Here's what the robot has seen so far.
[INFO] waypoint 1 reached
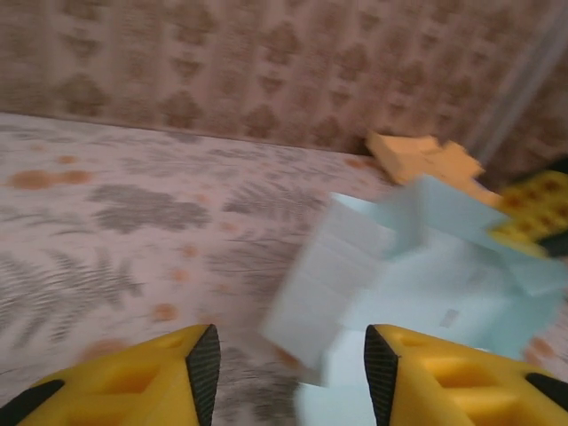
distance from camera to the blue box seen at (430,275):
273mm
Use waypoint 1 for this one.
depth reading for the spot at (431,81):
700mm
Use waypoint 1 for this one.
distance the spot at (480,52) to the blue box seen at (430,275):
631mm
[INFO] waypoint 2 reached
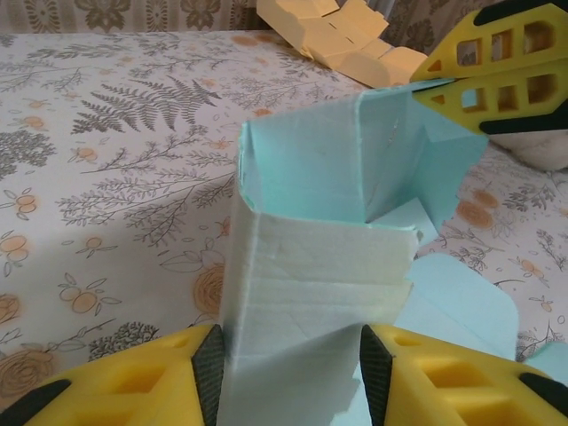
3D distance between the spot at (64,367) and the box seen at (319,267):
157mm
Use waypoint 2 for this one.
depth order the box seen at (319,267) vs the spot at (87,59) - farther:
The spot at (87,59)
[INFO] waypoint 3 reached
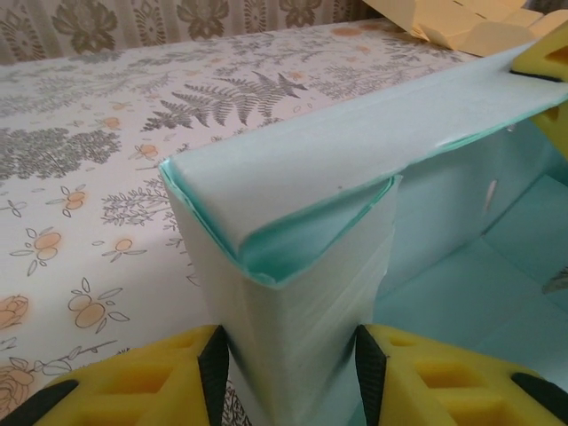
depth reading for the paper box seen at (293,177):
64mm
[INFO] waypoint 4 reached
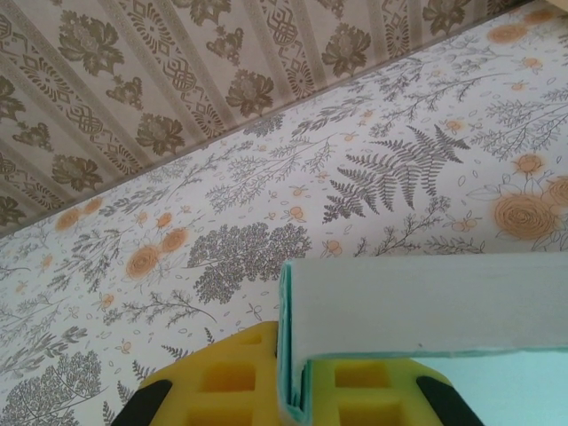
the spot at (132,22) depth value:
385mm
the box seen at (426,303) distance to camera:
71mm
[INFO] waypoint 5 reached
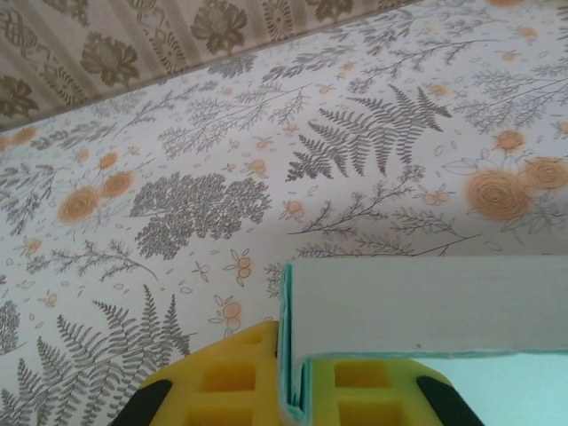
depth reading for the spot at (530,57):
324mm
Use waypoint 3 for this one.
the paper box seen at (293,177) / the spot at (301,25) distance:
529mm
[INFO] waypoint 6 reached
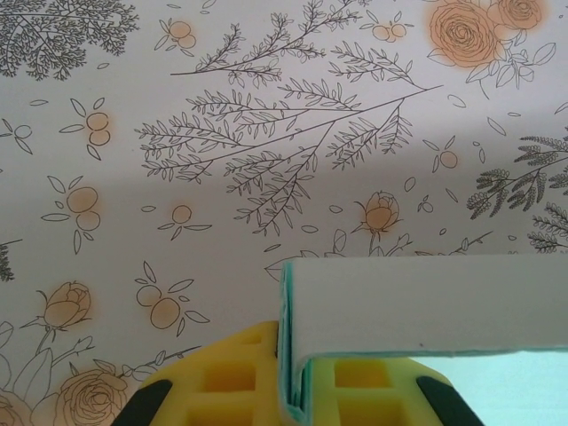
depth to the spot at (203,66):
169mm
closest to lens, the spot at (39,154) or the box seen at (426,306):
The box seen at (426,306)
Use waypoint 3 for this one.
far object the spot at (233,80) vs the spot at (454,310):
The spot at (233,80)
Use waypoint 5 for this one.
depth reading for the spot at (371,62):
362mm
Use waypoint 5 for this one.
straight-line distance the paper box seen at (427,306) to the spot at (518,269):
27mm
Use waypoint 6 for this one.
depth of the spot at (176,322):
143mm
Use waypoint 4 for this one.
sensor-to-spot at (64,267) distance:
420mm
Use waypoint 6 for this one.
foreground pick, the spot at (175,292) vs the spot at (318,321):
The spot at (318,321)
